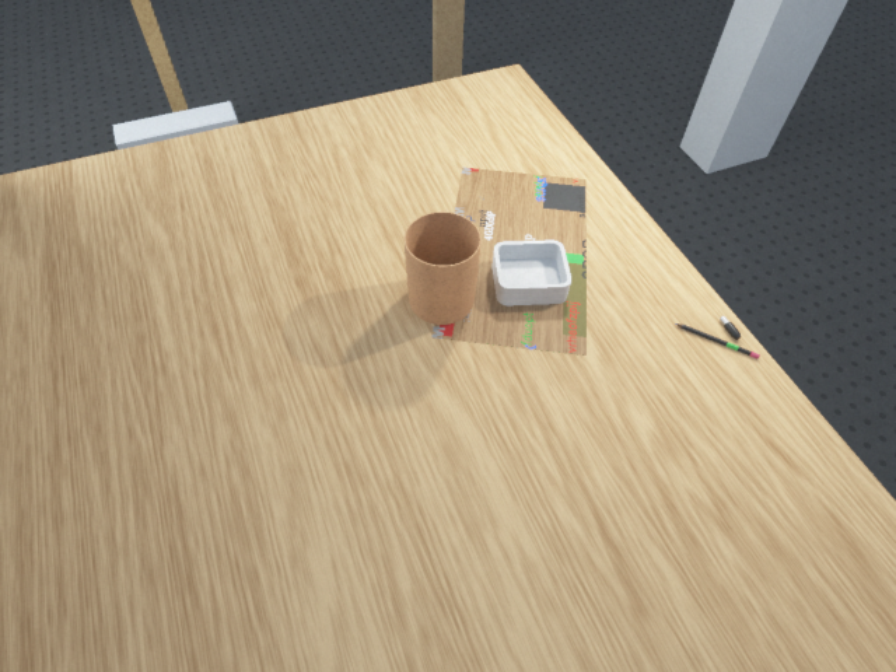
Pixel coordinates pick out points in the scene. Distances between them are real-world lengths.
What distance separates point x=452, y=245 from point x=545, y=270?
~155 mm
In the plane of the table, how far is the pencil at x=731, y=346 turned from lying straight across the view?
~29°
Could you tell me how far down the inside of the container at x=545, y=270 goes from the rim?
~33 mm
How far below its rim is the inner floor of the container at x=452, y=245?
~124 mm
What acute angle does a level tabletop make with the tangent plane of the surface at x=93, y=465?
~0°
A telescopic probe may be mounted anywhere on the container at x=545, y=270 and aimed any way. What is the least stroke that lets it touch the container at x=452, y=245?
~32 mm
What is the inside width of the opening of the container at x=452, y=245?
~99 mm
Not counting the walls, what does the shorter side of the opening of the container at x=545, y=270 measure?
~82 mm
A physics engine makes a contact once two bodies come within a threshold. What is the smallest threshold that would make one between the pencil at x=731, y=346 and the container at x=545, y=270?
~158 mm
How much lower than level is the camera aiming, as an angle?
~54°
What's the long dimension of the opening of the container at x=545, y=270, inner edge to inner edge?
~95 mm
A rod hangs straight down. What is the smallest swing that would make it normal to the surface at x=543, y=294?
~89°
